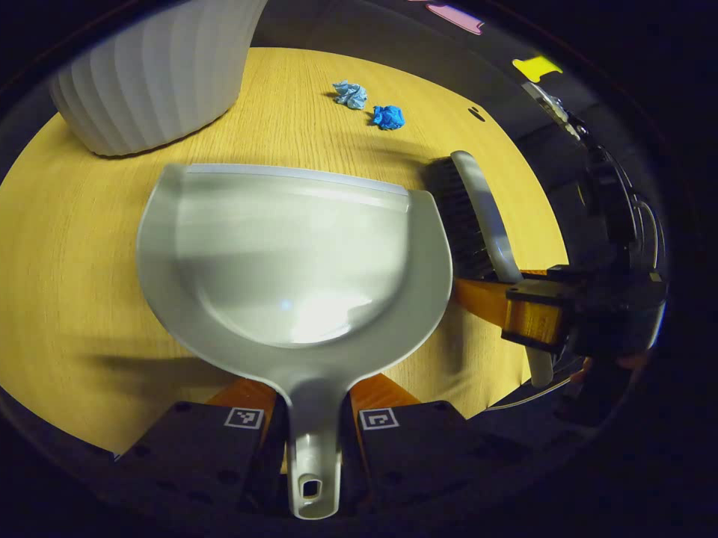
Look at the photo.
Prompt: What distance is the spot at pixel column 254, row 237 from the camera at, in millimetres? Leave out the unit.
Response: 147

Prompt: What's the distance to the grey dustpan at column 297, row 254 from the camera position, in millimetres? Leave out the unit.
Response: 155

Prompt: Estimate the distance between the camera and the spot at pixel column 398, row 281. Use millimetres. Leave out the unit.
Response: 174

